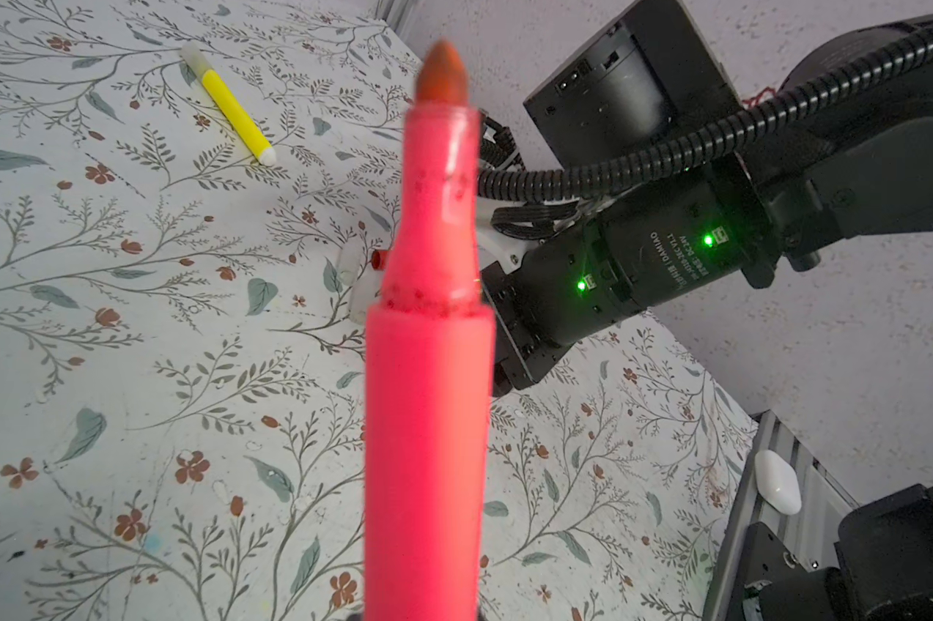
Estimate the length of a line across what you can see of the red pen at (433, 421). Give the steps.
Real size ≈ 1.5 cm
Endpoints: (366, 420), (488, 422)
Apparent size = √((488 − 366)² + (422 − 420)²) = 122 px
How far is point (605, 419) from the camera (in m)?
0.440
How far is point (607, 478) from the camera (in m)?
0.399
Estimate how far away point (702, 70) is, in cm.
19.1
